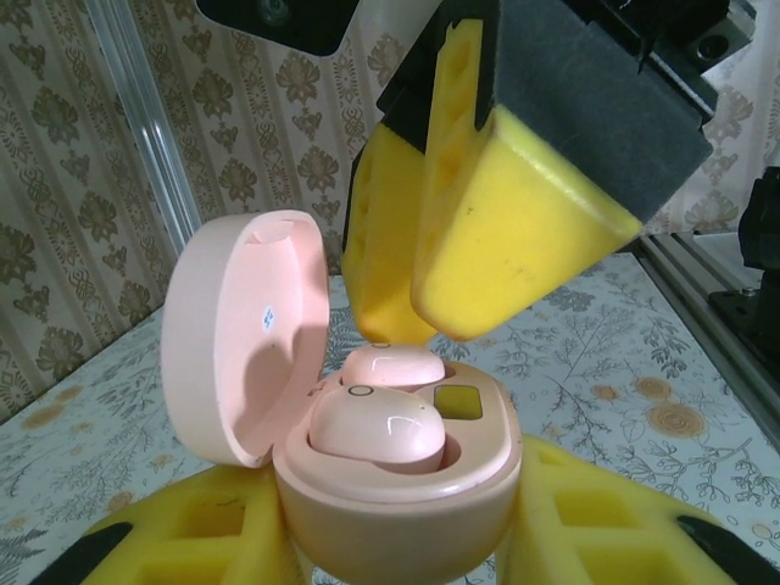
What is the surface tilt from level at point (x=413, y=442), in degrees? 37
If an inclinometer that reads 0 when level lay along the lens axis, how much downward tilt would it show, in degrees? 24
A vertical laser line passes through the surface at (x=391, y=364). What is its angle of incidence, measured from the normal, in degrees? 24
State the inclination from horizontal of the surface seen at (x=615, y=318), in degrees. 0
